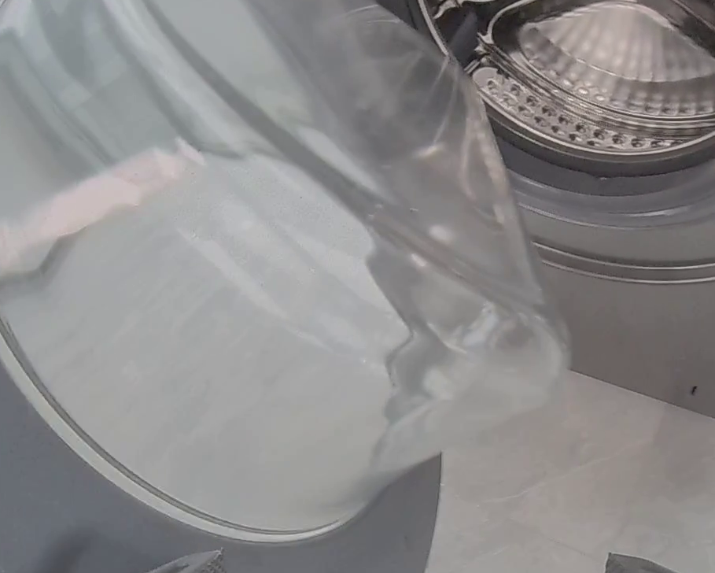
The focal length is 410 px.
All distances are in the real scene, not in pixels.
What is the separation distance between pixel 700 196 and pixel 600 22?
0.351 m

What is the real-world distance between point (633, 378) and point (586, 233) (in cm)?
25.4

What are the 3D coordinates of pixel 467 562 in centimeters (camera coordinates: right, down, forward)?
(13.5, 34.8, 43.4)

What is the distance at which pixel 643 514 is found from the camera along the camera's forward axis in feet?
1.207

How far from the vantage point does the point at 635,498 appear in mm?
384

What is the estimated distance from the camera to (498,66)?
0.538 meters

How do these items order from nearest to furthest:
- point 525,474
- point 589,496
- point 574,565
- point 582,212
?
1. point 582,212
2. point 574,565
3. point 589,496
4. point 525,474

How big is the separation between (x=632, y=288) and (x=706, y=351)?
0.111m

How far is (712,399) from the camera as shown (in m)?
0.360

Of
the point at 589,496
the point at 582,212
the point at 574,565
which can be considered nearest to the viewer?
the point at 582,212

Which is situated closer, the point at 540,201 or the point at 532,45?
the point at 540,201

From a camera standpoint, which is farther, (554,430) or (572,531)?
(554,430)

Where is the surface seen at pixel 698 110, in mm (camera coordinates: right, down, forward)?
(418, -242, 403)

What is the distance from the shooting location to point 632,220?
27.3cm

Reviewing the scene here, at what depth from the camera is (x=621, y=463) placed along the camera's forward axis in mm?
421

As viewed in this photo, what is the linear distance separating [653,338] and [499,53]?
0.441m

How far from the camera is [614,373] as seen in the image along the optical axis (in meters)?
0.459

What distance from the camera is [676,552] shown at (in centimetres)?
31.9

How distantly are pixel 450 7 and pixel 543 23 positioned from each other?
128 millimetres

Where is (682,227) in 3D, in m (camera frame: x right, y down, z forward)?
(0.232, -0.051, 0.245)

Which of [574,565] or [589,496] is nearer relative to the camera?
[574,565]

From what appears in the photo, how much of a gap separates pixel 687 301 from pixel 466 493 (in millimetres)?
369

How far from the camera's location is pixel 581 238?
32.1cm
